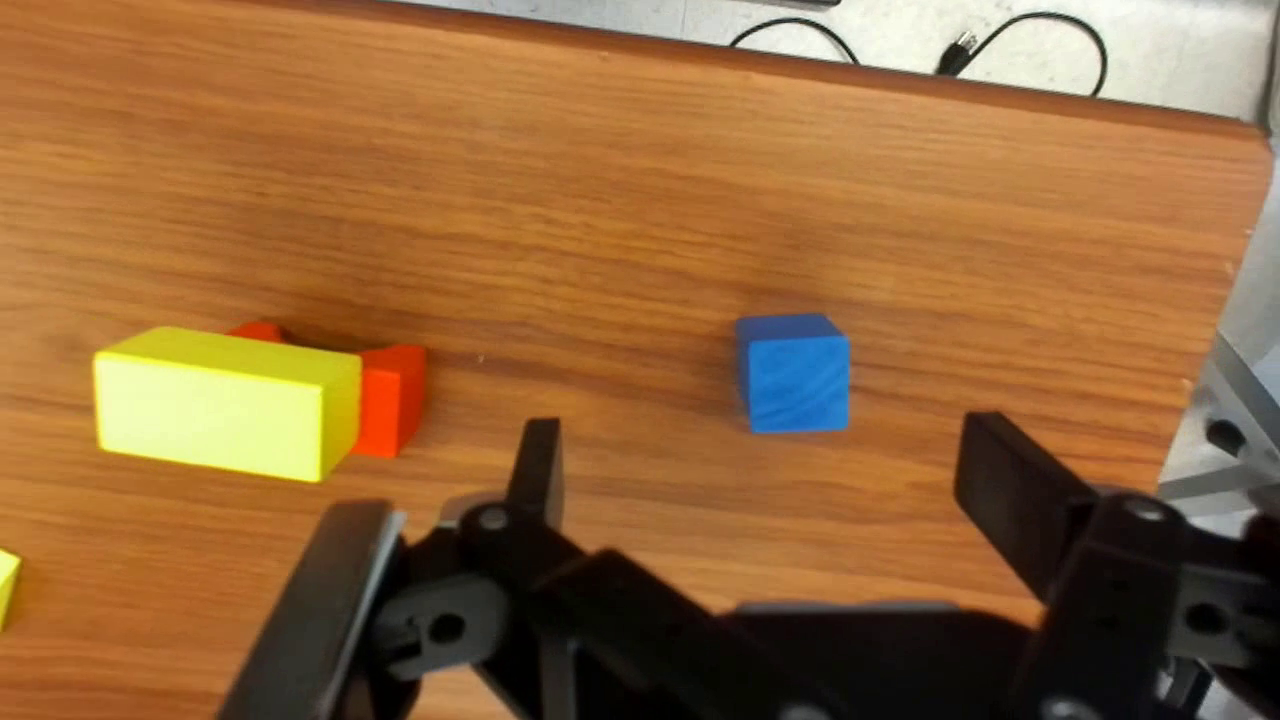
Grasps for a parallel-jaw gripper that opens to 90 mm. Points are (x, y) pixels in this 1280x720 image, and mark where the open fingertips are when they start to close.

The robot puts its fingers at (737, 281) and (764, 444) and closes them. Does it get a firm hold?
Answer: Yes

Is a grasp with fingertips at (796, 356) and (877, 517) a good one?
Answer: No

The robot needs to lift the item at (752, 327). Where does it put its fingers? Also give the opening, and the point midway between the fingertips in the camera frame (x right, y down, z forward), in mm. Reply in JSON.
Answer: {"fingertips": [[708, 368], [865, 355]], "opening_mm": 53, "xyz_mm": [49, 0, 248]}

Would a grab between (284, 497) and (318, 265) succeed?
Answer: Yes

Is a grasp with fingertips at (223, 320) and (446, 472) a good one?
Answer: No

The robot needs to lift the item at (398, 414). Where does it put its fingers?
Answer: [[257, 484], [294, 268]]

